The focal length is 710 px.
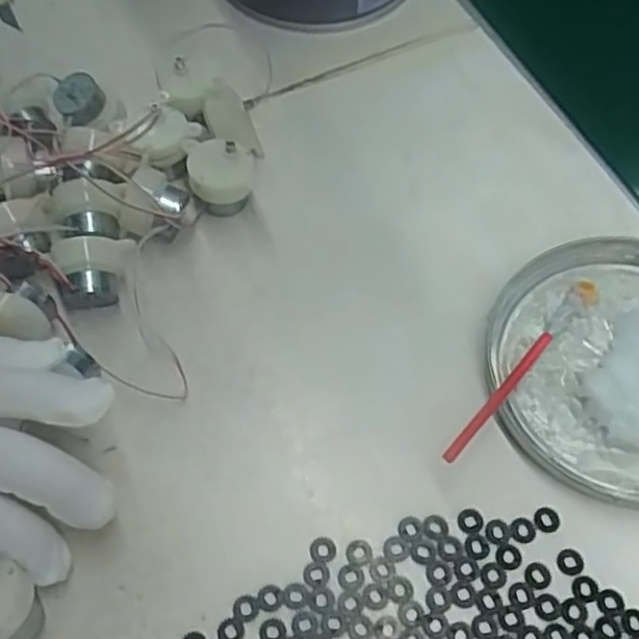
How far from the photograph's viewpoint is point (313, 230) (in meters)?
0.370

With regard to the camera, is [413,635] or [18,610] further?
[413,635]

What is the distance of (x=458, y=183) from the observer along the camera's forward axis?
1.213ft

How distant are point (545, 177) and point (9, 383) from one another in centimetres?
27.1

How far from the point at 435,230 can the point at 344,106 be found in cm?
10.1

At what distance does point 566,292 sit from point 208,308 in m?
0.171

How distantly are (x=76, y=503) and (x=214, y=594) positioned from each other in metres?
0.065

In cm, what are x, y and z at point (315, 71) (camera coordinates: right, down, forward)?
(-0.2, -14.0, 42.1)

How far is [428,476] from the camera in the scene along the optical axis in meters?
0.299

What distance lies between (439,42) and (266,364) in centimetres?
23.2

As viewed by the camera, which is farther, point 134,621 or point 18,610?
point 134,621

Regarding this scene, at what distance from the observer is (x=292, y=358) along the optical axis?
331 millimetres

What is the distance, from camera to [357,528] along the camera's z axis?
28.6 cm

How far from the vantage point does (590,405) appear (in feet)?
1.021

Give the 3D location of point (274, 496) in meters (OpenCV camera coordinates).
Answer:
(-0.019, 0.075, 0.295)

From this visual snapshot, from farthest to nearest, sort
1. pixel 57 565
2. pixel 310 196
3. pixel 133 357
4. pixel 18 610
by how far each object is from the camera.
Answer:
pixel 310 196 > pixel 133 357 > pixel 57 565 > pixel 18 610

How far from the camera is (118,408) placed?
0.308m

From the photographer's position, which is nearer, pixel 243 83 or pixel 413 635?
pixel 413 635

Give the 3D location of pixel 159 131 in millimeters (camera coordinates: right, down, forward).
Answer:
(-78, -90, 355)

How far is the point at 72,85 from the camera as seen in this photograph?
1.218 feet

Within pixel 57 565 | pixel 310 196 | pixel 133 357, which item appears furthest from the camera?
pixel 310 196

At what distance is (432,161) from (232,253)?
116mm

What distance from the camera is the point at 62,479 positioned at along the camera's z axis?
25.6 centimetres
